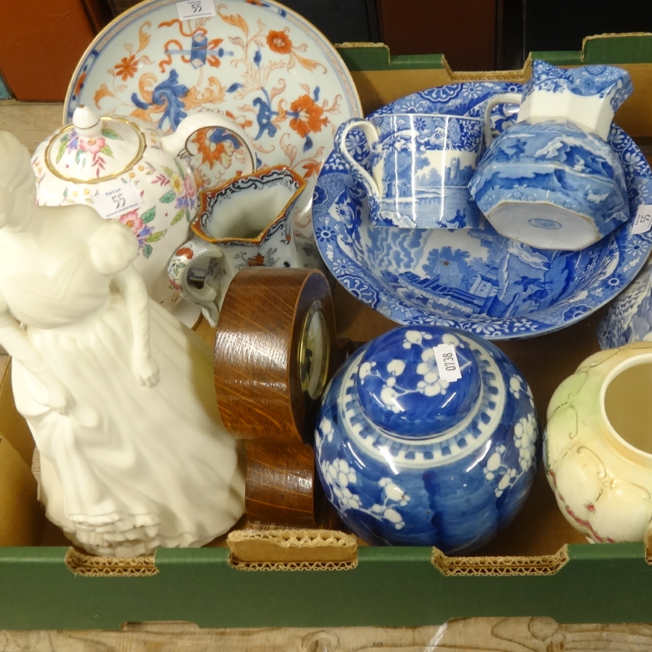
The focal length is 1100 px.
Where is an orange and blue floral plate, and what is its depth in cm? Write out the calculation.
Location: (221, 79)
Opposite edges: (87, 50), (360, 108)
Span in the image = sqrt((360 - 87)^2 + (108 - 50)^2) = 279 px
Actual span ≈ 24.0 cm
Depth = focal length * actual span / span in the image = 1100 * 24.0 / 279 = 94.6 cm
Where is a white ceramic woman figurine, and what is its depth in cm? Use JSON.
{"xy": [89, 357], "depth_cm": 65.1}
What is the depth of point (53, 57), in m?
1.06
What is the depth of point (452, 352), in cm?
68.0
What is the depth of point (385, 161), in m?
0.84
